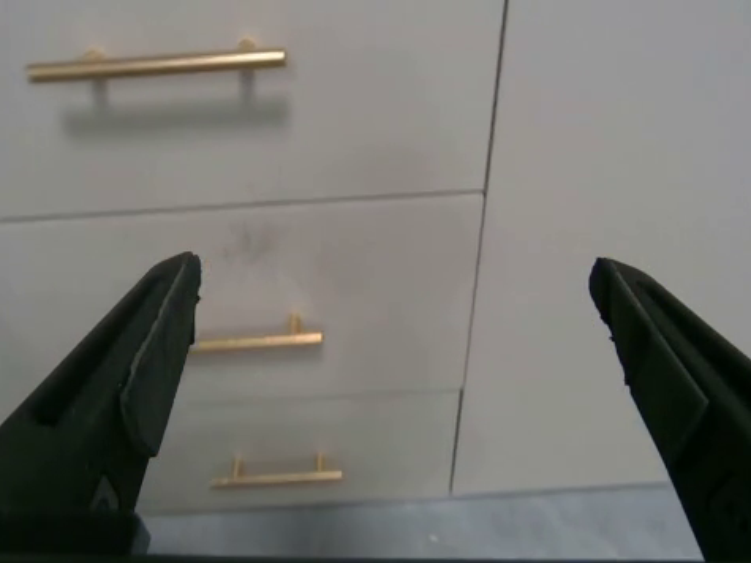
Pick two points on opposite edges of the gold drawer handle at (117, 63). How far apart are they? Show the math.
Real size ≈ 15.0 cm
Edge pixels: (26, 69), (284, 52)
Size in pixels = √((284 − 26)² + (69 − 52)²) = 259 px
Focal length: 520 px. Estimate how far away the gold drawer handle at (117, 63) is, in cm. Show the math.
Distance from the camera = focal length × real size / size in pixels = 520 × 15.0 / 259 = 30.1 cm
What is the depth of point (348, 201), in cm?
40.0
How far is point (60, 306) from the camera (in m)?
0.447
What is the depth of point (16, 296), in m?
0.438
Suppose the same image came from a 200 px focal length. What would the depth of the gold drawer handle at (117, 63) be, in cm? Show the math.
Distance from the camera = focal length × real size / size in pixels = 200 × 15.0 / 259 = 11.6 cm
